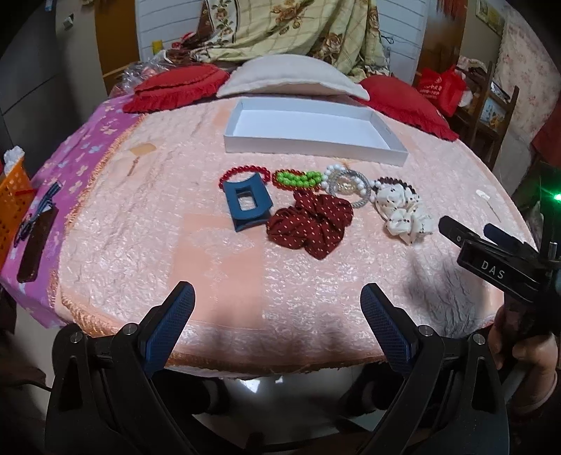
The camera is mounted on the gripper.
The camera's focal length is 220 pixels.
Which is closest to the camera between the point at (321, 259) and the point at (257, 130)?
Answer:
The point at (321, 259).
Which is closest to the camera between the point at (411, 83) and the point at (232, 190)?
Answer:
The point at (232, 190).
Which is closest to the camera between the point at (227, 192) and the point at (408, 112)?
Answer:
The point at (227, 192).
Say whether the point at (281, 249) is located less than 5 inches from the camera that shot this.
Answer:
No.
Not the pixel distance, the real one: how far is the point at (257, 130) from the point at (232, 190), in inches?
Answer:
Approx. 8.1 inches.
